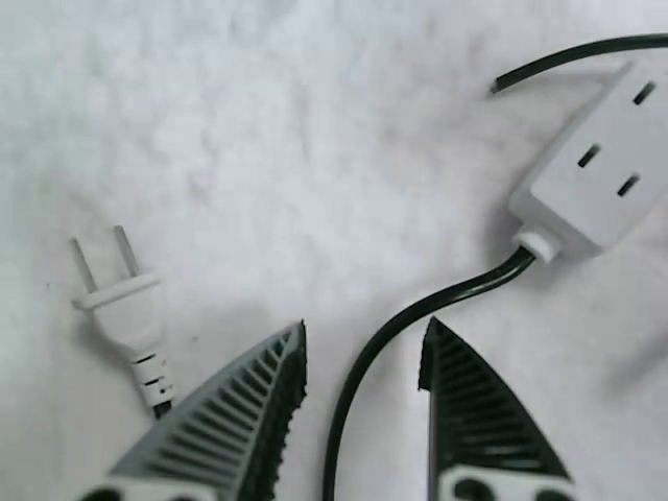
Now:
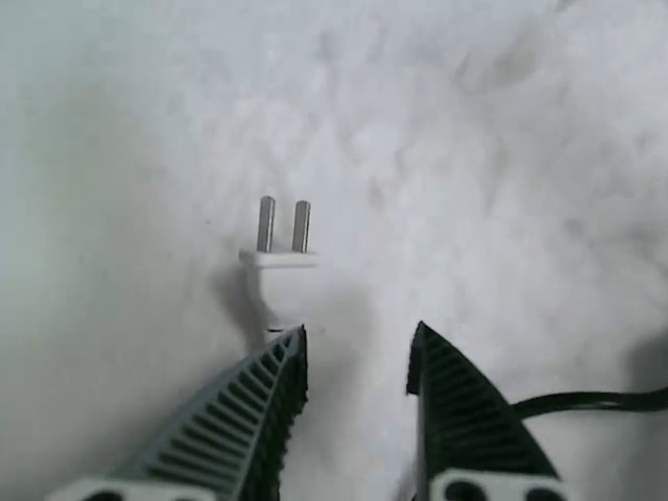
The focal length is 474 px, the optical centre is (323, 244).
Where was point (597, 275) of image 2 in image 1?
[429, 173]
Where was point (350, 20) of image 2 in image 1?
[107, 33]
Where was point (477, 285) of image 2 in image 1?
[321, 233]
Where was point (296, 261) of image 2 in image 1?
[133, 286]
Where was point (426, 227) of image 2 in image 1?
[253, 199]
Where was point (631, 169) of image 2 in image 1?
[426, 56]
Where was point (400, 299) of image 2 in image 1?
[254, 277]
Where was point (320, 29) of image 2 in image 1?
[84, 54]
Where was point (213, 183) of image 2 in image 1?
[40, 245]
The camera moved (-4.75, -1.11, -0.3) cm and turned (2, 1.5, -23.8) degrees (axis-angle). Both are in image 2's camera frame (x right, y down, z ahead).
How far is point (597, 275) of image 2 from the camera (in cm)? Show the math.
Match in image 1: (429, 173)
Lens distortion: small
Without the rotation = (429, 173) rotated by (-2, -1.5, 23.8) degrees = (432, 235)
Disparity in x = 432 − 597 = -165 px
Pixels from centre = 432 − 323 = 109 px
Depth = (focal length × move right − pixels from centre × move ahead) / disparity = (474 × (-4.75) − 109 × (-0.3)) / (-165) = (-2251.5 − (-32.7)) / (-165) = -2218.8 / (-165) = 13.4 cm
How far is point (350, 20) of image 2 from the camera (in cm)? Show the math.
Match in image 1: (107, 33)
Lens distortion: small
Without the rotation = (107, 33) rotated by (-2, -1.5, 23.8) degrees = (196, -20)
Disparity in x = 196 − 350 = -154 px
Pixels from centre = 196 − 323 = -127 px
Depth = (focal length × move right − pixels from centre × move ahead) / disparity = (474 × (-4.75) − (-127) × (-0.3)) / (-154) = (-2251.5 − 38.1) / (-154) = -2289.6 / (-154) = 14.9 cm
